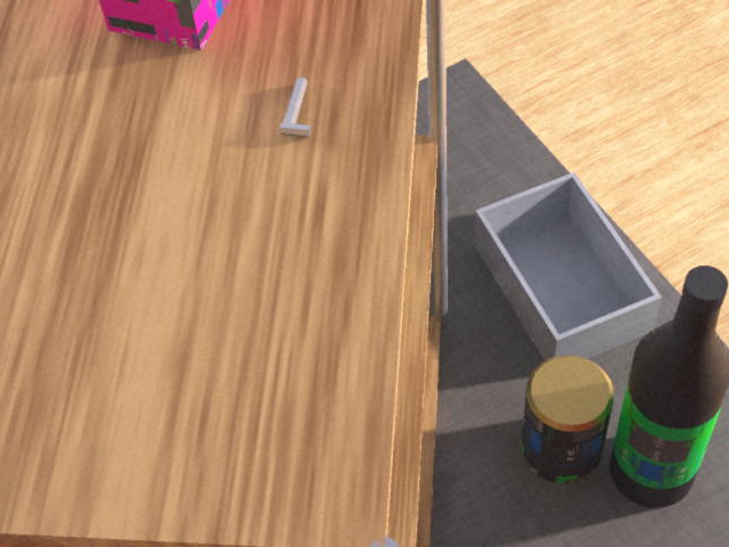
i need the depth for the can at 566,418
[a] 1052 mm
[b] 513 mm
a
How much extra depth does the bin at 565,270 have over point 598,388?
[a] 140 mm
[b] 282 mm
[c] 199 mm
c
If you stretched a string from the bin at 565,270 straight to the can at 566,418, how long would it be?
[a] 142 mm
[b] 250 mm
b
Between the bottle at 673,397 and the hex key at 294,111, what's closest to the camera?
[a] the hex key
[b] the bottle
a
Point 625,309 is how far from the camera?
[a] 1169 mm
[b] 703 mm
a
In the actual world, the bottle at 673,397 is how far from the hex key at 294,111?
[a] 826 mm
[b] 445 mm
b
